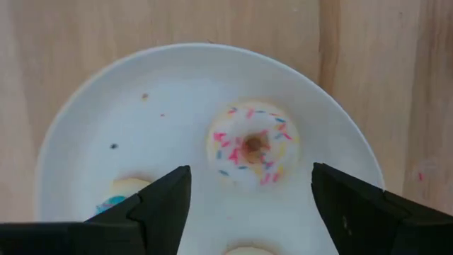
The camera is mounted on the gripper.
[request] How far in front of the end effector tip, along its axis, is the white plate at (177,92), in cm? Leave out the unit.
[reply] 3
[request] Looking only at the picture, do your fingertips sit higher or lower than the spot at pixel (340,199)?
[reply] higher
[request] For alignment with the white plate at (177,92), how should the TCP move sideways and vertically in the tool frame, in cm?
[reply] 4 to the left, then 3 up
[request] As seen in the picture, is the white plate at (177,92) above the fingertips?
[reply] yes
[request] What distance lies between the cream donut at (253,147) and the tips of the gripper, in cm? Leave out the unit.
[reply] 2
